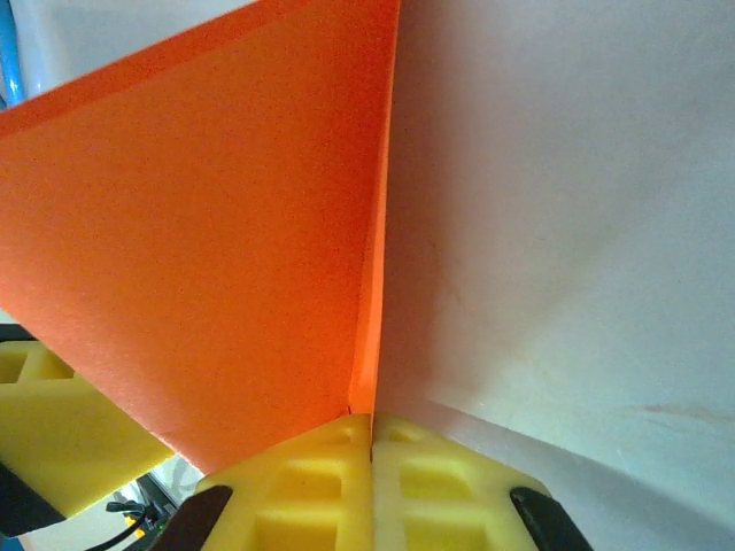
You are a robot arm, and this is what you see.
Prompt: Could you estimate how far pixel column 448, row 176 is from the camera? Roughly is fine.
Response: 8 centimetres.

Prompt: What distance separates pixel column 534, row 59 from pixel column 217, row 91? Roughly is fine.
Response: 5 centimetres.

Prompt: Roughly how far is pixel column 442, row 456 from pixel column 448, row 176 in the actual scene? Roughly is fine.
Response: 5 centimetres.

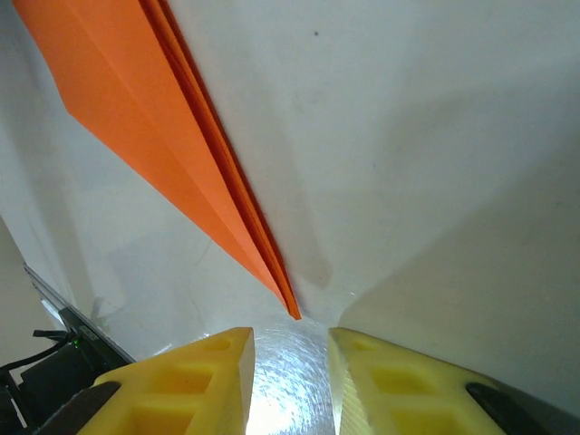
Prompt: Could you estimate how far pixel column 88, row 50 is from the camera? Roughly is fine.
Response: 12 centimetres.

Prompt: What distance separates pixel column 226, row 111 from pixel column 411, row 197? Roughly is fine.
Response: 5 centimetres.

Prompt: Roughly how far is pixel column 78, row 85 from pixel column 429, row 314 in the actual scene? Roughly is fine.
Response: 15 centimetres.

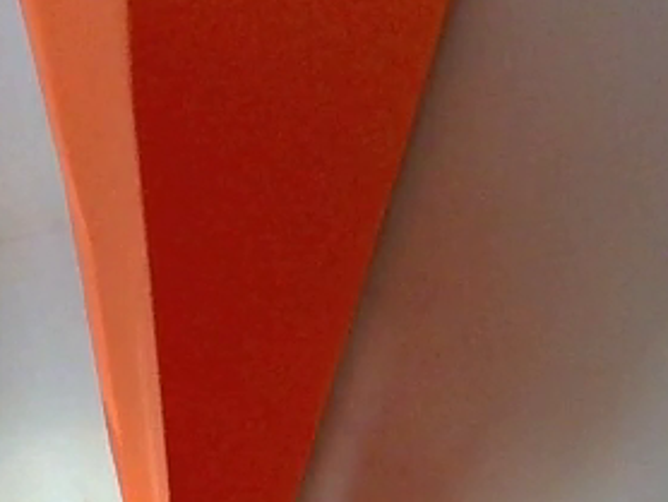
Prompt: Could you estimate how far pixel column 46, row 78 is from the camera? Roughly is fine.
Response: 14 centimetres.

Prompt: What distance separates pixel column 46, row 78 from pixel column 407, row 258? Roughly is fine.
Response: 7 centimetres.

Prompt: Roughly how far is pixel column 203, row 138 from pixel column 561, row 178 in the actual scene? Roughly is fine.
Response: 4 centimetres.

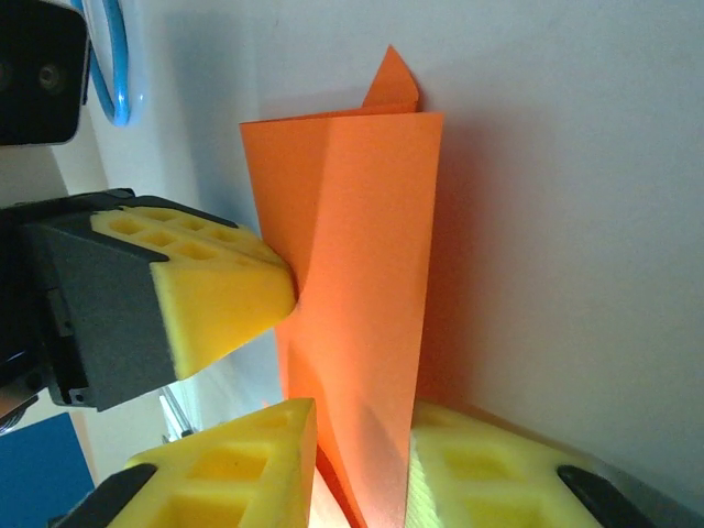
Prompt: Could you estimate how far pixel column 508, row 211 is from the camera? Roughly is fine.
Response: 7 centimetres.

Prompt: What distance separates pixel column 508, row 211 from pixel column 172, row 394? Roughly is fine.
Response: 60 centimetres.

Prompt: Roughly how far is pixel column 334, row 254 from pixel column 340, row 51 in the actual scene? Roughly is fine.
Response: 5 centimetres.

